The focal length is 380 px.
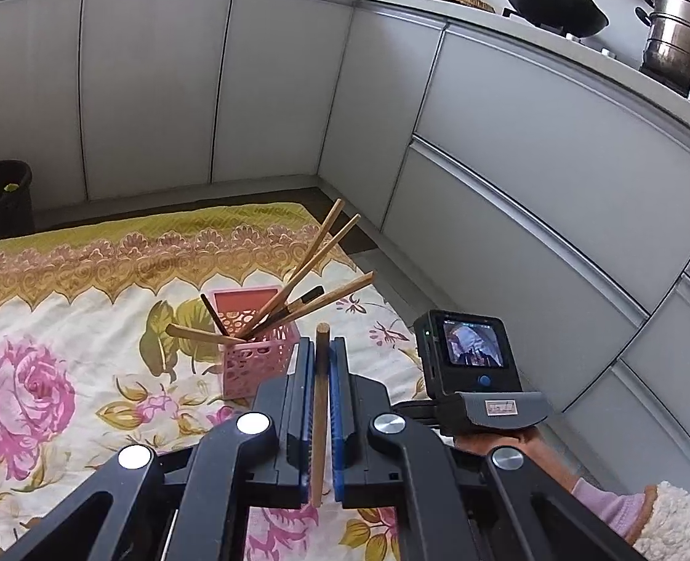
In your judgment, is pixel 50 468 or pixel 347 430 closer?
pixel 347 430

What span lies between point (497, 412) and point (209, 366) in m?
0.310

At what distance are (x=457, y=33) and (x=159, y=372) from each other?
909mm

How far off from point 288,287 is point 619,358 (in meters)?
0.674

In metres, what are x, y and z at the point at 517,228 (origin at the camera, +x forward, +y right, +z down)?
(0.768, 0.379, -0.108)

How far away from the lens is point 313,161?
132.3 cm

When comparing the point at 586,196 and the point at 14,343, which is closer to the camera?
the point at 14,343

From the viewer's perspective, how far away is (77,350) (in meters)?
0.357

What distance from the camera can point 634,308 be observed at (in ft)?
1.872

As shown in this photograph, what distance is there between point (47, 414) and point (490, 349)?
17.39 inches

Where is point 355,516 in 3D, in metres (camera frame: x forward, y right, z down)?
(0.319, 0.013, 0.230)

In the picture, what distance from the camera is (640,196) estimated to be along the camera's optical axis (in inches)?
20.50

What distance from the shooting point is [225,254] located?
55.5cm

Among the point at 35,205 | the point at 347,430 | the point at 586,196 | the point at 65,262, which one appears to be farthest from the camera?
the point at 35,205

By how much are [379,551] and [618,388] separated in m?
0.622

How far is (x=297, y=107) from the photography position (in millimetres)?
1130

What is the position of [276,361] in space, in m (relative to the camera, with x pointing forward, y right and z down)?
(0.362, -0.066, 0.080)

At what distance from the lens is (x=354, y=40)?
102.2cm

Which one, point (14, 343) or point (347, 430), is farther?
point (14, 343)

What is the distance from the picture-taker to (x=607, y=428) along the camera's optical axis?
0.640 metres

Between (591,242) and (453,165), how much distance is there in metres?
0.388

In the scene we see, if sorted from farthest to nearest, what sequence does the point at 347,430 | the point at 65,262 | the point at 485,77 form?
the point at 485,77, the point at 65,262, the point at 347,430

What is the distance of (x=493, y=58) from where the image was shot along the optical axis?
2.255ft
